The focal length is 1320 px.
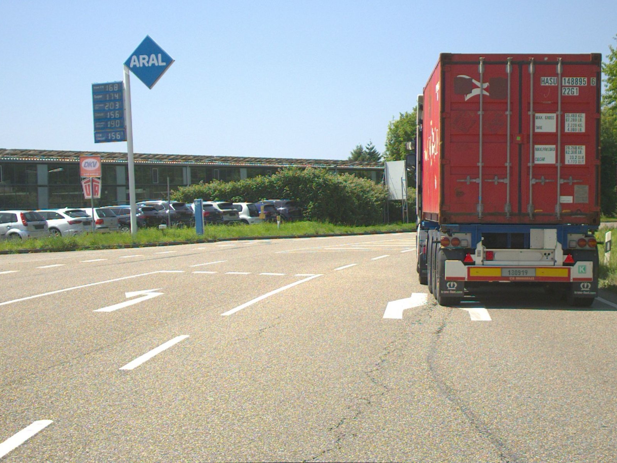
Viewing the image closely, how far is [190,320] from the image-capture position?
1778 cm

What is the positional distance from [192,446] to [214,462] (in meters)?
0.52

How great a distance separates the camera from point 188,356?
13.5m

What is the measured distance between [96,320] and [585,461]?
1036cm

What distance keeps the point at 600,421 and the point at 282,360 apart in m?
4.50

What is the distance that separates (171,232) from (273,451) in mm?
42909

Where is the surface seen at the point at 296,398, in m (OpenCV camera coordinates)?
(-0.10, 1.34, 10.70)

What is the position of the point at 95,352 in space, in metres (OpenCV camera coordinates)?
(-2.22, 1.26, 13.76)

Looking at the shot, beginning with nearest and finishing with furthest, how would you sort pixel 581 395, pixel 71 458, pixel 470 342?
pixel 71 458 < pixel 581 395 < pixel 470 342

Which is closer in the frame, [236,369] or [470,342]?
[236,369]

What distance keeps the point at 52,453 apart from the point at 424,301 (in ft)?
46.3

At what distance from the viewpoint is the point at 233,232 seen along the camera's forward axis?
54.3m

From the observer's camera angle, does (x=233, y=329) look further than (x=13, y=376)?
Yes

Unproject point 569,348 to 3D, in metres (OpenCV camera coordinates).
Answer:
(2.91, 1.30, 14.78)

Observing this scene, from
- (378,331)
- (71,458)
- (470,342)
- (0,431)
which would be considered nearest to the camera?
(71,458)

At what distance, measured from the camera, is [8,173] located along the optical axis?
7607 cm

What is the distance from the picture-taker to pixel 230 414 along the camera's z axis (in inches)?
384

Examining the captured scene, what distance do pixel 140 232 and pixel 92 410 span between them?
43.7 m

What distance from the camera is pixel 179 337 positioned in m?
15.4

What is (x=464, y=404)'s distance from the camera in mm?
10524

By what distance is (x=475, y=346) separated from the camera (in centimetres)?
1509

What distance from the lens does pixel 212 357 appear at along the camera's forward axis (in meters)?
13.6

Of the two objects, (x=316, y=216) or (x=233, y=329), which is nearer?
(x=233, y=329)
